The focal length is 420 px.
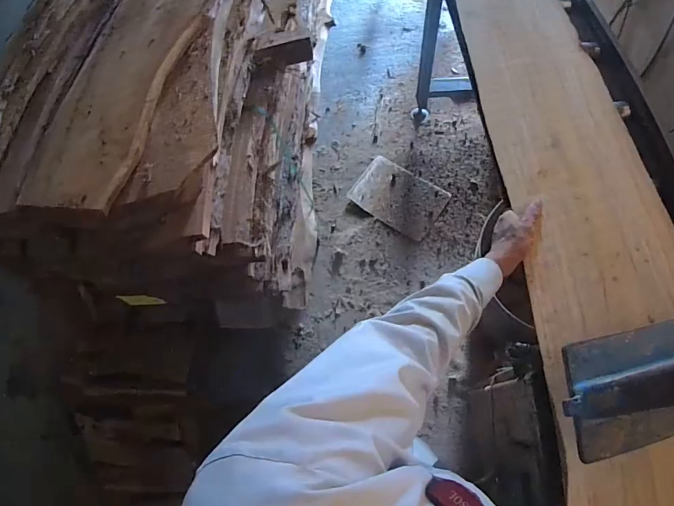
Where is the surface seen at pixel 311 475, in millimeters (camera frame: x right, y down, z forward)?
(-19, 114, 200)

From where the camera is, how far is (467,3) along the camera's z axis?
34.02 inches

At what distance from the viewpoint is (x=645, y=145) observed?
2.241 feet

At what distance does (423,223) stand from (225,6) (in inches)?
45.77

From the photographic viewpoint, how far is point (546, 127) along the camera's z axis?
0.722 metres

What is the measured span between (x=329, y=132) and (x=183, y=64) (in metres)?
1.278

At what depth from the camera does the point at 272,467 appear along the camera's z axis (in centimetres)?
19.7

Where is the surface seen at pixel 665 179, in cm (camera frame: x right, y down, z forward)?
(64.2, -14.5, 64.6)

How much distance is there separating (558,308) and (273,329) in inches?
47.89

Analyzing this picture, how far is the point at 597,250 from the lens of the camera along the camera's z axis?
61.8 centimetres

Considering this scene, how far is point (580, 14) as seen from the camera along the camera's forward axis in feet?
2.894

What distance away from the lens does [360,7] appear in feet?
7.947

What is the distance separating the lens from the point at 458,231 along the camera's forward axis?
170.2 cm

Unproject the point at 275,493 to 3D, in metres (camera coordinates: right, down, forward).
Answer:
(-0.036, 0.116, 0.183)

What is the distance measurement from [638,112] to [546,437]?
0.724m

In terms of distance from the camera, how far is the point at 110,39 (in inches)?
32.34
